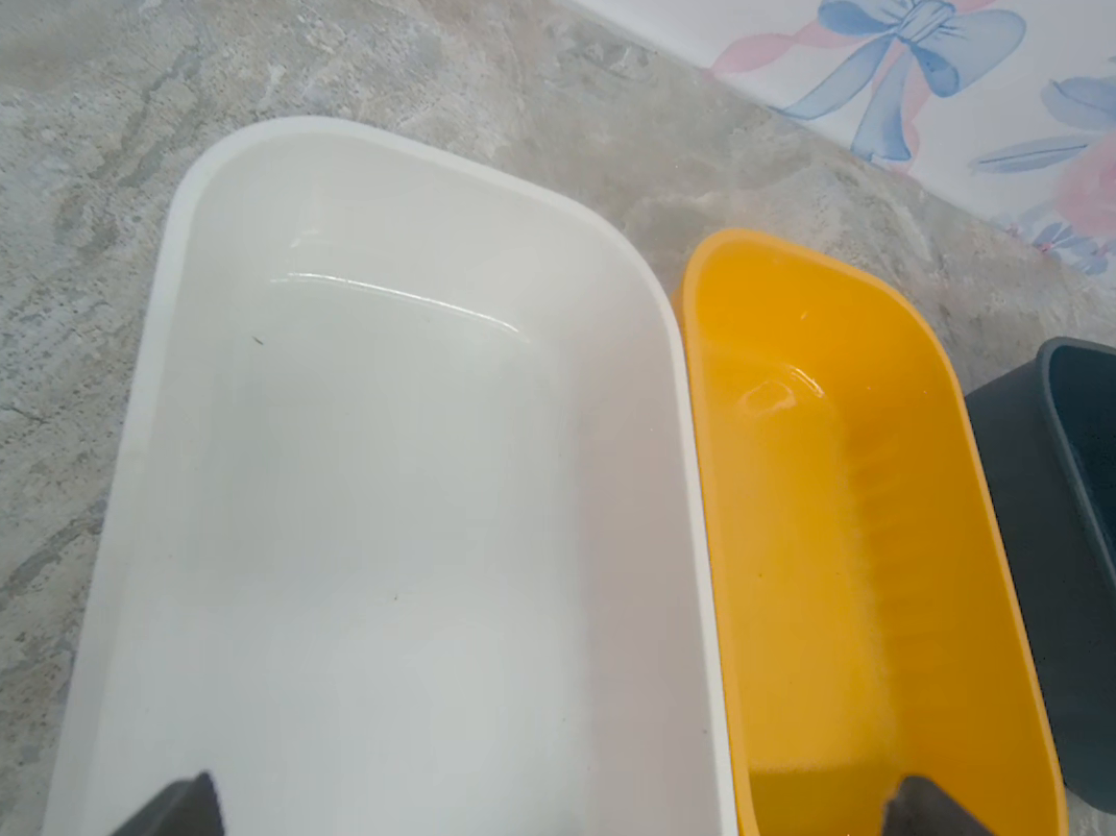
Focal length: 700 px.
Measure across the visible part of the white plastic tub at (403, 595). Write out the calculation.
Actual size ≈ 16.0 cm
Edges: (96, 566), (707, 577)
Apparent size = √((707 − 96)² + (577 − 566)²) = 611 px
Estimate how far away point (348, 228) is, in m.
0.243
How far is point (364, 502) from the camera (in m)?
0.240
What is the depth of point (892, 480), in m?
0.342
